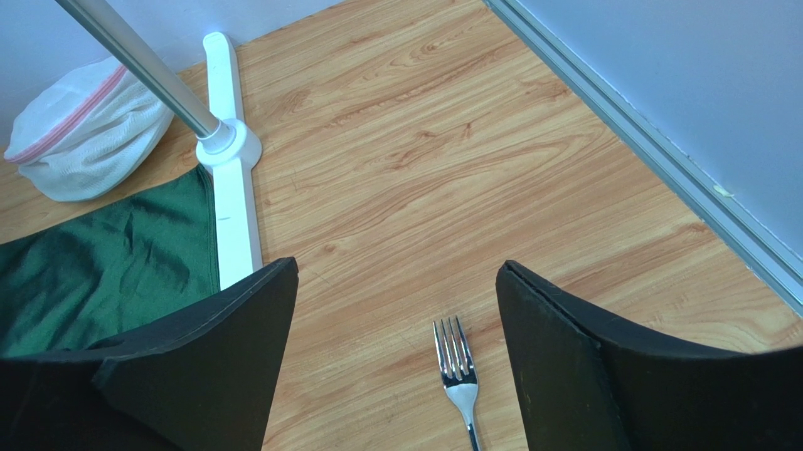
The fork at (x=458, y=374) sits 15.1 centimeters from the gripper's fingertips.
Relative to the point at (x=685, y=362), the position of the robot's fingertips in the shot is higher.
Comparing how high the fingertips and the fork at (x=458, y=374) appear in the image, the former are higher.
